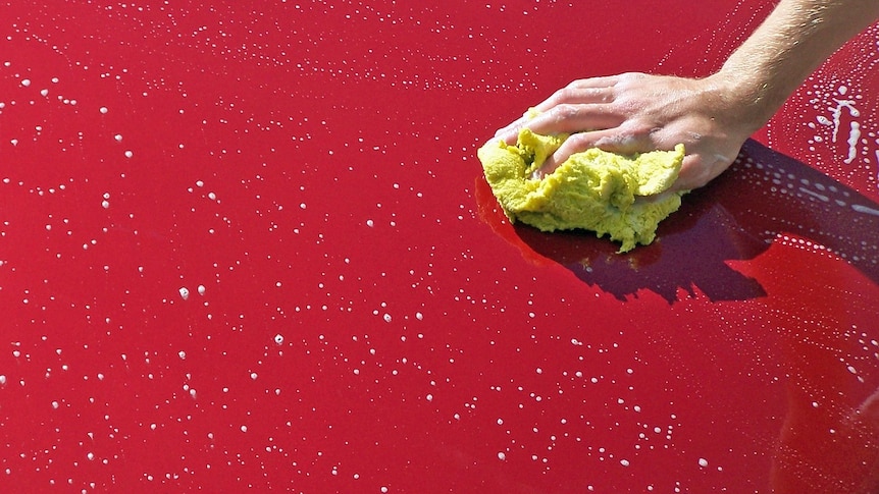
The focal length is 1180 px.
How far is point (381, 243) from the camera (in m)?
0.792
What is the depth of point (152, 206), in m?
0.783
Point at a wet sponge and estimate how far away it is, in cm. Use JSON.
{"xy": [584, 187], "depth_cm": 79.8}
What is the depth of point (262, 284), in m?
0.763
